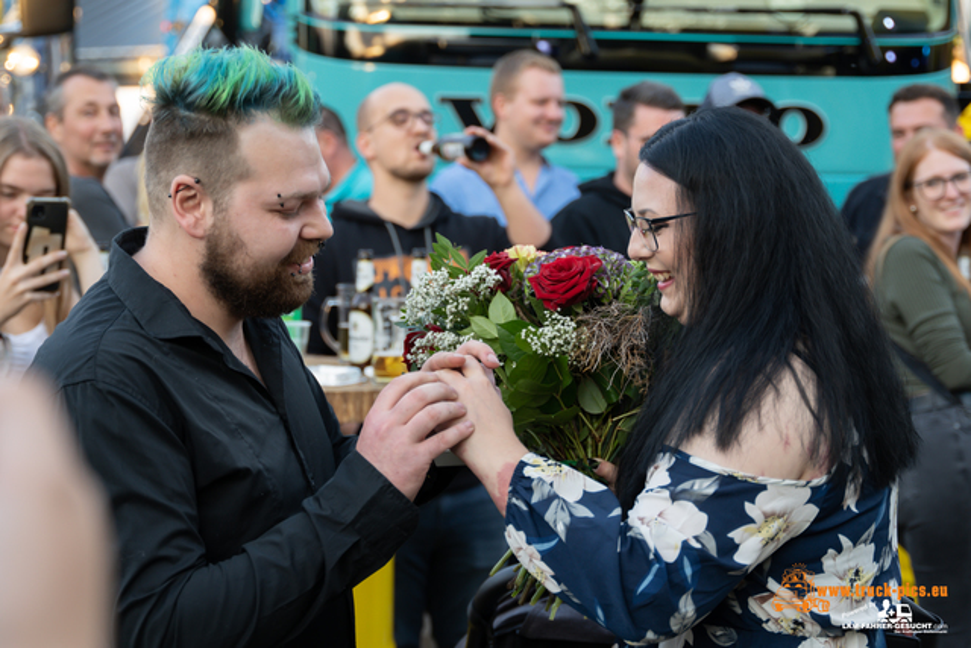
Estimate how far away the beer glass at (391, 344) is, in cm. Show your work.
Edge pixels: (387, 297), (388, 381)
Real span ≈ 34.9 cm
Span in pixels = √((388 − 387)² + (381 − 297)²) = 84 px
Focal length ≈ 910 px
Depth = focal length × real span ÷ span in pixels = 910 × 34.9 ÷ 84 = 378.1 cm
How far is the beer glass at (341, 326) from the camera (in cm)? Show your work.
Edge pixels: (350, 283), (343, 360)
Real span ≈ 34.1 cm
Span in pixels = √((350 − 343)² + (360 − 283)²) = 77 px
Depth = focal length × real span ÷ span in pixels = 910 × 34.1 ÷ 77 = 403.0 cm
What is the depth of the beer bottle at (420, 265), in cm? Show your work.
Edge pixels: (417, 248), (415, 287)
Real span ≈ 16.9 cm
Span in pixels = √((417 − 415)² + (287 − 248)²) = 39 px
Depth = focal length × real span ÷ span in pixels = 910 × 16.9 ÷ 39 = 394.3 cm
